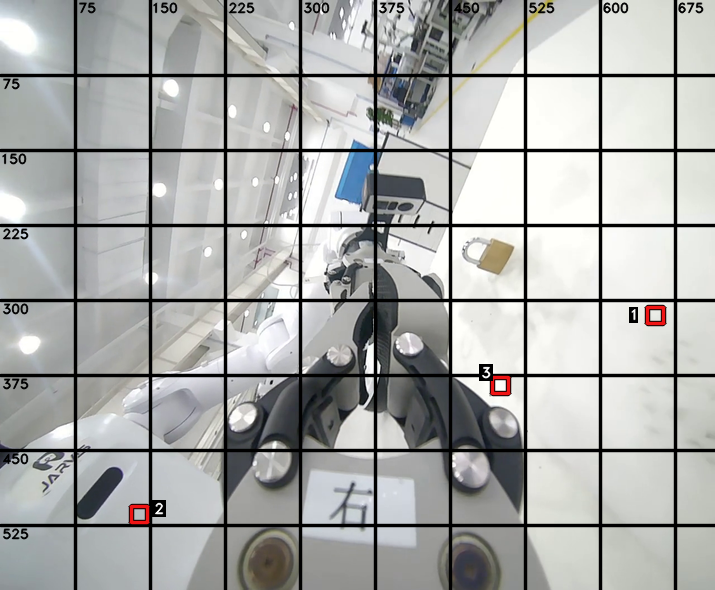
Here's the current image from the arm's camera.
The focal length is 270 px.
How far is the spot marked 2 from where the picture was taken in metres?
0.30 meters
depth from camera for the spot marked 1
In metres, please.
0.17 meters
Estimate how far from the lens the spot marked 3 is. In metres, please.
0.30 meters
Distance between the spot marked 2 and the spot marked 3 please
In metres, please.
0.48 meters
